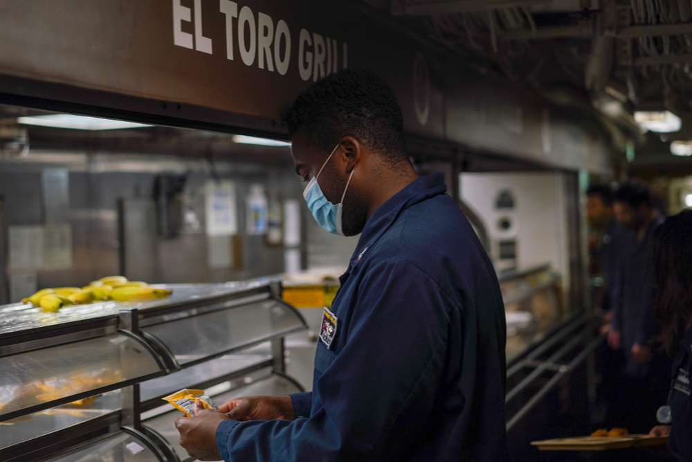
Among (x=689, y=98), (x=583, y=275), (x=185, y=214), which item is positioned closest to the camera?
(x=689, y=98)

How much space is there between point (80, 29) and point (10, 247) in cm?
347

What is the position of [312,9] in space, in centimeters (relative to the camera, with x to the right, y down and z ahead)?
(-12, -76, 235)

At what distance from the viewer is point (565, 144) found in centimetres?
635

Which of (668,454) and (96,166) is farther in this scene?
(96,166)

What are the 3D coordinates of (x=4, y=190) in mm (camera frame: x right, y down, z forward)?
(-2238, -263, 4477)

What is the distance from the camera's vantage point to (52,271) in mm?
4719

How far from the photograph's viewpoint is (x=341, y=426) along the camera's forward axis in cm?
122

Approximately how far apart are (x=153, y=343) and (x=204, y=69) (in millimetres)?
801

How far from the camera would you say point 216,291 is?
8.45ft

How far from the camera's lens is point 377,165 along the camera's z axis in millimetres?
1453

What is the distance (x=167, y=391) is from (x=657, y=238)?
5.88 ft

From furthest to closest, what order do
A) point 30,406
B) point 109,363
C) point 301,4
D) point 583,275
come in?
1. point 583,275
2. point 301,4
3. point 109,363
4. point 30,406

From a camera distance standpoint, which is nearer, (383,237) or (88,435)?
(383,237)

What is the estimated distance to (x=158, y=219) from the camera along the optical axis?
18.5 feet

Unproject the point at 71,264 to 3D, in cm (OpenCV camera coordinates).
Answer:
(-194, 24, 484)

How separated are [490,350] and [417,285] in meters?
0.24

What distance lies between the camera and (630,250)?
15.2 feet

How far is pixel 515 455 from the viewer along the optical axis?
3.22 metres

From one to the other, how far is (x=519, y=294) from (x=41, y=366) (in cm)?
443

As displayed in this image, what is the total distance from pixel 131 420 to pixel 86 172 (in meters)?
3.42

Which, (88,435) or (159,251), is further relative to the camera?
(159,251)

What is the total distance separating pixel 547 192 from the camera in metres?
7.22
